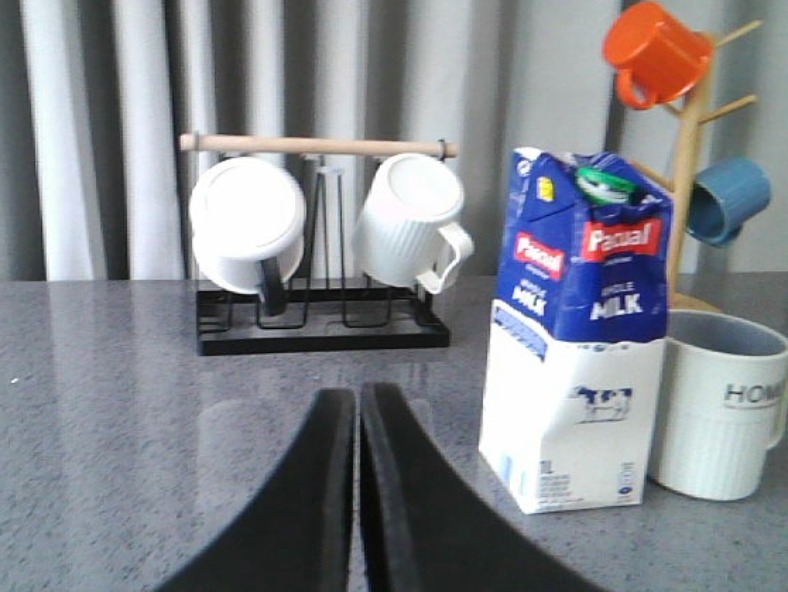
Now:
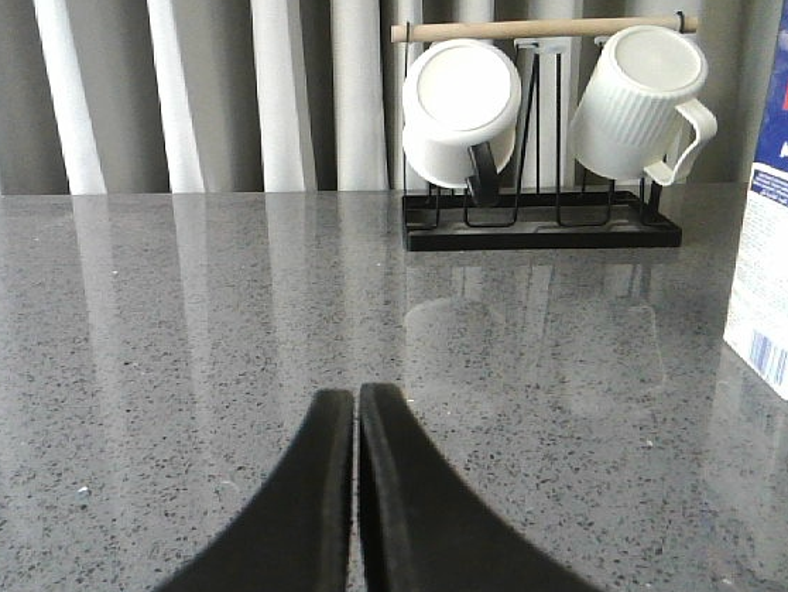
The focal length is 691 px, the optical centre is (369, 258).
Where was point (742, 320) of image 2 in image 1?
[491, 435]
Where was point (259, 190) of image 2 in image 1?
[40, 279]
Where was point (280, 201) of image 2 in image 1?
[64, 293]
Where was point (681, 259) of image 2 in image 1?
[449, 360]
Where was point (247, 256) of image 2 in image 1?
[21, 367]
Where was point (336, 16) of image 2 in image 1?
[128, 109]
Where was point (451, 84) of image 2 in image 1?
[240, 201]
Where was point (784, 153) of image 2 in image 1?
[516, 295]
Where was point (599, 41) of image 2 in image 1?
[377, 158]
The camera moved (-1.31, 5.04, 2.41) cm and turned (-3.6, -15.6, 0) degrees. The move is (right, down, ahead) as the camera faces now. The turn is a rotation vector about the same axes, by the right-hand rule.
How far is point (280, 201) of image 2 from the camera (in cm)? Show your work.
Match in image 1: (64, 293)
Lens distortion: small
Corrected for the turn = (64, 293) rotated by (3.6, 15.6, 0) degrees = (269, 248)
Shift in y = 248 - 201 = 47 px
Pixels from centre = 248 - 258 = -10 px
Depth = (focal length * move down - pixels from centre * move ahead) / shift = (691 * 5.04 - (-10) * 2.41) / 47 = (3482.64 - (-24.1)) / 47 = 3506.74 / 47 = 74.6 cm
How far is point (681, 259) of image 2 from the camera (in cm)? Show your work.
Match in image 1: (449, 360)
Lens distortion: small
Corrected for the turn = (449, 360) rotated by (3.6, 15.6, 0) degrees = (650, 321)
Shift in y = 321 - 259 = 62 px
Pixels from centre = 321 - 258 = 63 px
Depth = (focal length * move down - pixels from centre * move ahead) / shift = (691 * 5.04 - 63 * 2.41) / 62 = (3482.64 - 151.83) / 62 = 3330.81 / 62 = 53.7 cm
